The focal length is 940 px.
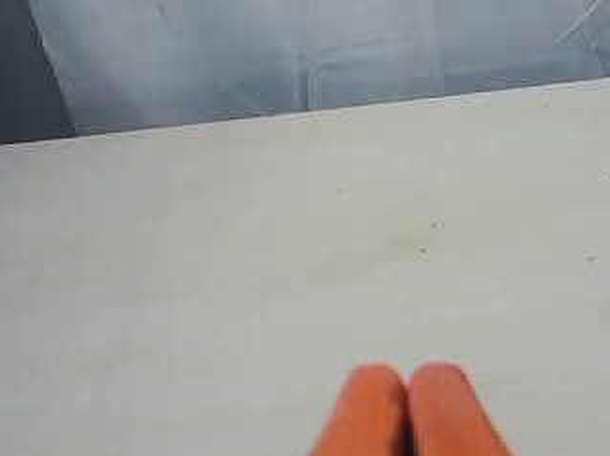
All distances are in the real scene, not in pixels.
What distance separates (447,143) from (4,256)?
28.4 cm

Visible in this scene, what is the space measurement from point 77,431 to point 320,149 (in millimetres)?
276

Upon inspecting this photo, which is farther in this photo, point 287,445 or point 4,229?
point 4,229

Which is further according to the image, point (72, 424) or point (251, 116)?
point (251, 116)

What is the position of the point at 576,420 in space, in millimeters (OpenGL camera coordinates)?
(110, -78, -381)

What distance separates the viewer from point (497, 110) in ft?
2.136

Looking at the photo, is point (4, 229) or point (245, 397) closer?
point (245, 397)

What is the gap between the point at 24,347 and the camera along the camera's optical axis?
50.3cm

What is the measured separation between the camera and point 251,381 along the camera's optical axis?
44.3cm

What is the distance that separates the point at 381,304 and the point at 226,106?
33.8 centimetres

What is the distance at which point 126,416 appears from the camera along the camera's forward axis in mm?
438

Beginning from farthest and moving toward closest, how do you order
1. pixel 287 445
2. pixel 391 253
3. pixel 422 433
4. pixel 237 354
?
pixel 391 253
pixel 237 354
pixel 287 445
pixel 422 433

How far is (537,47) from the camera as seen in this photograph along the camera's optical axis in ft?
2.312

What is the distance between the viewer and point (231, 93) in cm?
76.1

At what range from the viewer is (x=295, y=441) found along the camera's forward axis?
15.88 inches

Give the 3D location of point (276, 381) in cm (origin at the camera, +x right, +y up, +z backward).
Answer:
(-1.3, -7.0, -43.9)

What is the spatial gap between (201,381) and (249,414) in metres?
0.037

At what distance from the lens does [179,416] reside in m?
0.431

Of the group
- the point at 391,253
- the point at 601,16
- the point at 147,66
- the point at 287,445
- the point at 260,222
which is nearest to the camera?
the point at 287,445

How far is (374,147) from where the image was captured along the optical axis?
63.4 centimetres

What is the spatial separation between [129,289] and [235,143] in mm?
181

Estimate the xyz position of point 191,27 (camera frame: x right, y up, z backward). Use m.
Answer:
(-0.087, 0.154, -0.735)

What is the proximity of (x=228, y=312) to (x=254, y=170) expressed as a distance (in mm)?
165
